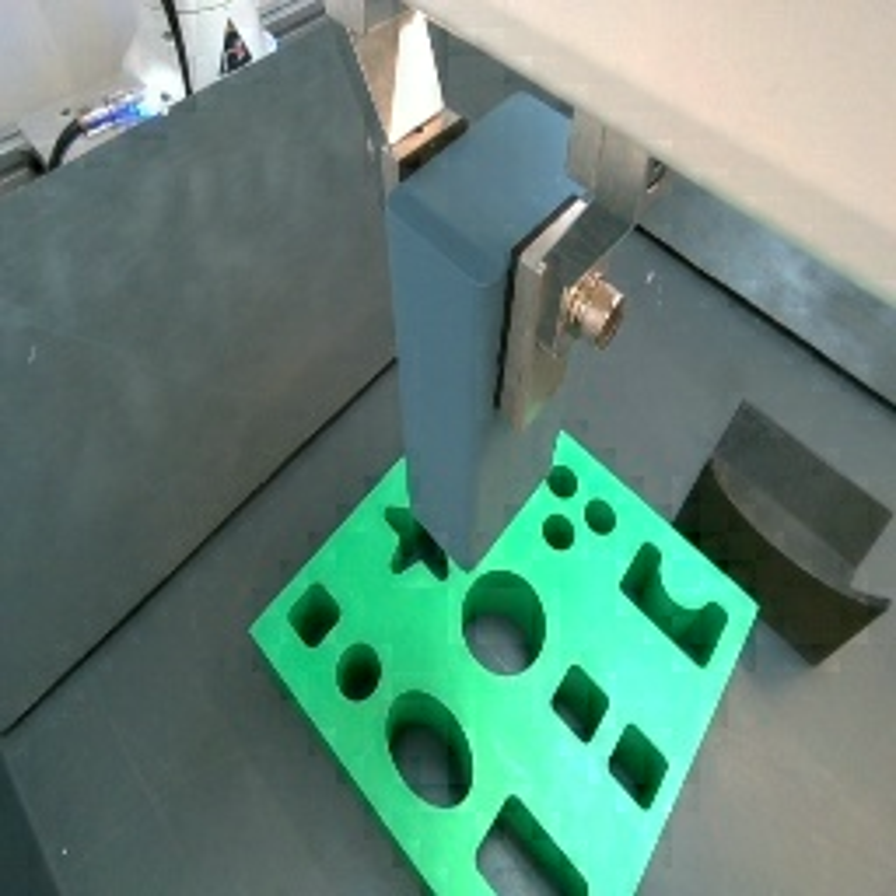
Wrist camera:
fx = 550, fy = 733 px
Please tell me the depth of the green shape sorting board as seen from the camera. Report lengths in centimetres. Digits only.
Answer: 31.8
